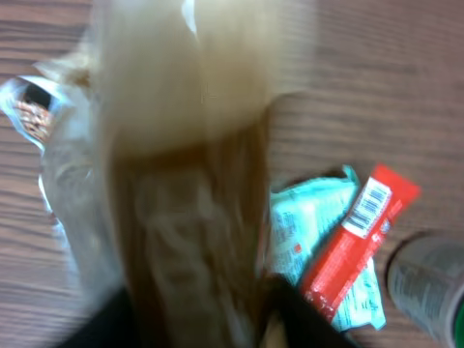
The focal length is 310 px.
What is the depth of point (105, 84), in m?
0.19
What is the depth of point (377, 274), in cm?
23.5
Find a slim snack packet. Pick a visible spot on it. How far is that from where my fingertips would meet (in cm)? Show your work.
Where the fingertips would meet: at (213, 287), depth ≈ 9.5 cm
Slim snack packet: at (389, 192), depth ≈ 20.0 cm
Ahead = object depth − fingertip depth = 20.0 − 9.5 = 10.5 cm
Right of the fingertips ≈ 11.2 cm
Down from the fingertips ≈ -2.2 cm
Distance = √(ahead² + right² + down²) = √(10.5² + 11.2² + (-2.2)²) = 15.5 cm
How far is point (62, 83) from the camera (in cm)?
19.1
